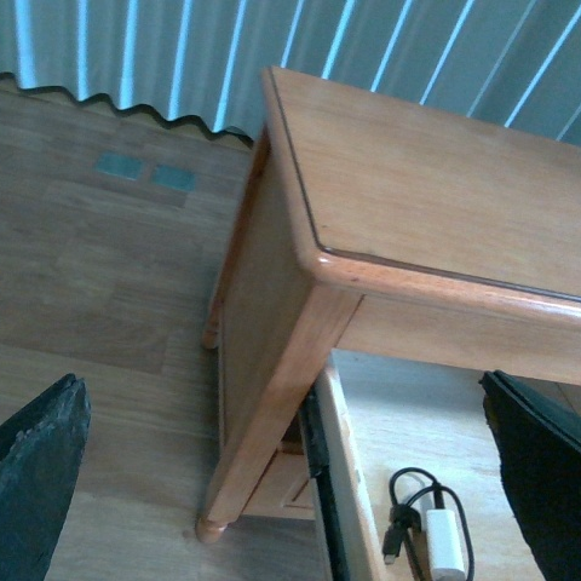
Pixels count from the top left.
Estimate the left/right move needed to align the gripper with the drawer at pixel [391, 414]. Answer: 15.3 cm right
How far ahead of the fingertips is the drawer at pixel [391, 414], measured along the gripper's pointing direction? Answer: Approx. 28.9 cm
